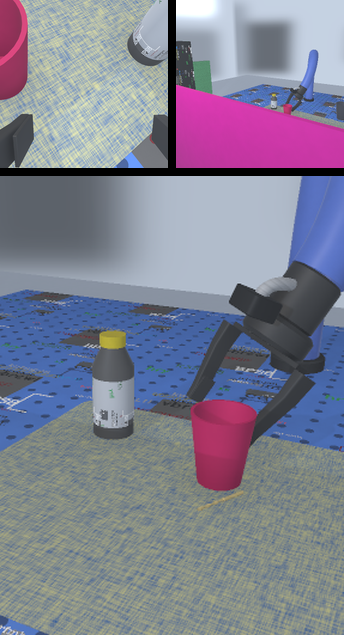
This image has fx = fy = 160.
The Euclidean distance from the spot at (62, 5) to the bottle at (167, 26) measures 12 centimetres.
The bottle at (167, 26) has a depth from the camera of 14 centimetres.
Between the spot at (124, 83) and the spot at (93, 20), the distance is 9 centimetres.
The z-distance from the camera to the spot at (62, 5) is 20 centimetres.
